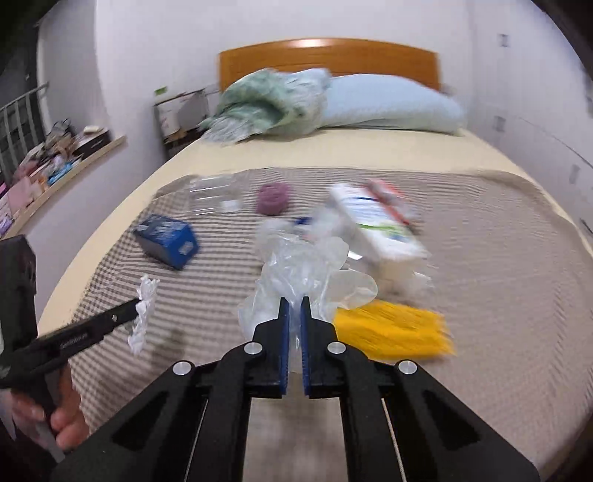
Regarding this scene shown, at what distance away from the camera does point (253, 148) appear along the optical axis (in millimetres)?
822

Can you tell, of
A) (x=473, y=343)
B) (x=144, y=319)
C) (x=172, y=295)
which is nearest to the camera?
(x=144, y=319)

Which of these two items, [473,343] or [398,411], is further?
[473,343]

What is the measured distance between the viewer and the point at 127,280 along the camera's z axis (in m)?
0.338

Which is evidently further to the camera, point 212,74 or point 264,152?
point 212,74

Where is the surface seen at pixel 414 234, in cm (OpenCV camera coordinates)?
(22.1, -2.2, 38.3)

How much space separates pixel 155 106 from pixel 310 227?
5.463 feet

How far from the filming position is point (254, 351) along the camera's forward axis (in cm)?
7.5

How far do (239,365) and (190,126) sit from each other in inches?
73.79

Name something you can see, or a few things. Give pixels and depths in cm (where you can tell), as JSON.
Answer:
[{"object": "clear plastic cup", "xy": [213, 193]}, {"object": "cluttered shelf", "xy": [48, 171]}, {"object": "white carton", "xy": [374, 226], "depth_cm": 30.4}, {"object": "green cloth", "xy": [267, 104], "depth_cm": 78.8}, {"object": "purple ball", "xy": [273, 198], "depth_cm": 43.3}, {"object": "crumpled clear plastic bag", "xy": [308, 269]}]

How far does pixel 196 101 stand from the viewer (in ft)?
4.582

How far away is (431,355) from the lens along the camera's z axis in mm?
204

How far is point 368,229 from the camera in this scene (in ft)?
0.983

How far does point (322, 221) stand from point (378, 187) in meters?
0.150

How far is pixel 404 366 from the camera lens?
0.064m

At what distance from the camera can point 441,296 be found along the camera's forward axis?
278 mm

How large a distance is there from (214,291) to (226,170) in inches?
18.59

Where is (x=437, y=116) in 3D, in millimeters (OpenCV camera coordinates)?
(720, -652, 856)
